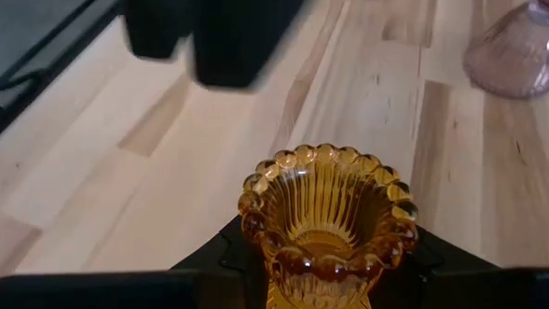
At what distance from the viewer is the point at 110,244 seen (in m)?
0.197

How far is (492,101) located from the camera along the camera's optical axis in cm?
22.4

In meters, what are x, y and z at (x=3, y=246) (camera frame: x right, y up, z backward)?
(-0.177, -0.060, -0.204)

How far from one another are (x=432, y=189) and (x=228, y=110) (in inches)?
6.33

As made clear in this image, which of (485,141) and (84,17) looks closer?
(485,141)

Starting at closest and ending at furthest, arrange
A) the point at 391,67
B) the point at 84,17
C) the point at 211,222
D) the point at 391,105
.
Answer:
the point at 211,222, the point at 391,105, the point at 391,67, the point at 84,17

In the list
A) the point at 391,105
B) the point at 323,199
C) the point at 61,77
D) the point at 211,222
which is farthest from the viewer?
the point at 61,77

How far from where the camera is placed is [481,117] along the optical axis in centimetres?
21.8

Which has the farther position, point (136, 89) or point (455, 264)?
point (136, 89)

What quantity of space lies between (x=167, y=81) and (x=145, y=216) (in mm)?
124

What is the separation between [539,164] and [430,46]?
130mm

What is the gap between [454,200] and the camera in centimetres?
18.8

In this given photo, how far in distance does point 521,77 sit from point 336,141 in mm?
148

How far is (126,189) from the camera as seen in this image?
217 mm

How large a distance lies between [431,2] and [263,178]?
0.312 metres

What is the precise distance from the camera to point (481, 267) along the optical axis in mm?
57

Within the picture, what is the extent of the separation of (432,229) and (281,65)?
0.176 m

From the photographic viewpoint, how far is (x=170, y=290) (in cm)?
3.5

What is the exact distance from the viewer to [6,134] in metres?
0.254

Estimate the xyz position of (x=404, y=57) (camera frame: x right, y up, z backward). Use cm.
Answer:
(11.4, 8.5, -25.8)

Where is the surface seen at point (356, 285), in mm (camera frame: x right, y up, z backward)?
(18, -28, -64)

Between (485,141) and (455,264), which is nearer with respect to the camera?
(455,264)

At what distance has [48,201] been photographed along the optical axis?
0.715ft
